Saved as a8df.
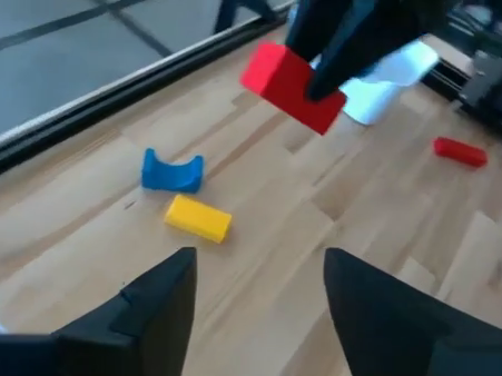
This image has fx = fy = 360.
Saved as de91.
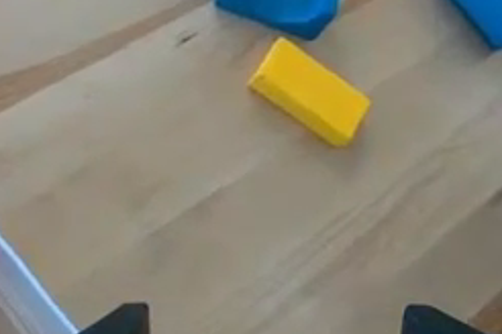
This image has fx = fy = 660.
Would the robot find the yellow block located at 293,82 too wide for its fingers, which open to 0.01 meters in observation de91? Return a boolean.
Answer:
true
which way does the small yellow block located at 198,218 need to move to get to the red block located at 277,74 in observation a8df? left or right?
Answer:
right
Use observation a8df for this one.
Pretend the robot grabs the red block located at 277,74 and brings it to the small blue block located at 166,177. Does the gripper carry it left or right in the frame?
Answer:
left
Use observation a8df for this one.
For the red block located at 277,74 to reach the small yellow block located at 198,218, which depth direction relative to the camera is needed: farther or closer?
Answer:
farther
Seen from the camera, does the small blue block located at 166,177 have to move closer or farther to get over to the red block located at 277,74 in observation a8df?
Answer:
closer
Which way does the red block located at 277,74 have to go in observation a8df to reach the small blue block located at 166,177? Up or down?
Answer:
down
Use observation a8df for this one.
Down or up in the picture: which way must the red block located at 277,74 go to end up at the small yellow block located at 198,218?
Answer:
down
